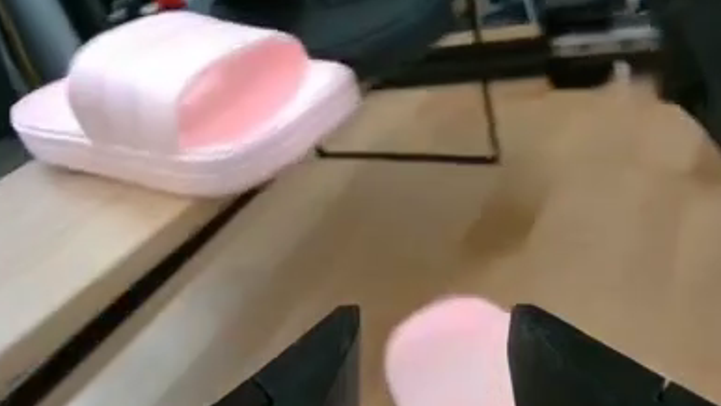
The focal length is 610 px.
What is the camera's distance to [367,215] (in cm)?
51.8

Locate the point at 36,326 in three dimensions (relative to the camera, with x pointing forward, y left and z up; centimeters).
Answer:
(22.1, 12.0, -4.6)

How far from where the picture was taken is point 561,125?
21.92 inches

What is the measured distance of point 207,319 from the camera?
452 mm

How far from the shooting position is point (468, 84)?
0.711 meters

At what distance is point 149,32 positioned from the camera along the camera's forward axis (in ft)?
1.001

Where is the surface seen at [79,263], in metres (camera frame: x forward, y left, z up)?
(0.256, 0.119, -0.026)

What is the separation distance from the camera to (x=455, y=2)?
34.6 centimetres

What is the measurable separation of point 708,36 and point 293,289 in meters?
0.311

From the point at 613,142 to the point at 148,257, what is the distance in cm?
39.8

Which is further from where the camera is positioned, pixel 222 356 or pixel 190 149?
pixel 222 356

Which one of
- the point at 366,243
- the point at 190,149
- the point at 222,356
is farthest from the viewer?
the point at 366,243

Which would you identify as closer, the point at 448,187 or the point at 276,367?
the point at 276,367

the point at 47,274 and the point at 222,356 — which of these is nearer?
the point at 47,274

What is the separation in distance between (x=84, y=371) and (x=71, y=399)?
2.8 centimetres

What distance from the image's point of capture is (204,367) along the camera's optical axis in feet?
1.324

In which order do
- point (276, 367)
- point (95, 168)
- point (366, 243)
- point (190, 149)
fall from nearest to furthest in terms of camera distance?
point (276, 367) < point (190, 149) < point (95, 168) < point (366, 243)

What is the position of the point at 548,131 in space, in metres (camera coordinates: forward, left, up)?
(0.553, -0.172, 0.065)

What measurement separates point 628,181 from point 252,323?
0.978 feet

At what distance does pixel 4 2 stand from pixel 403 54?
15.322ft

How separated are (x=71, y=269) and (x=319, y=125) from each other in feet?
0.401

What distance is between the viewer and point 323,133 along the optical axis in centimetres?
28.1

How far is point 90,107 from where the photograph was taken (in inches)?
11.03
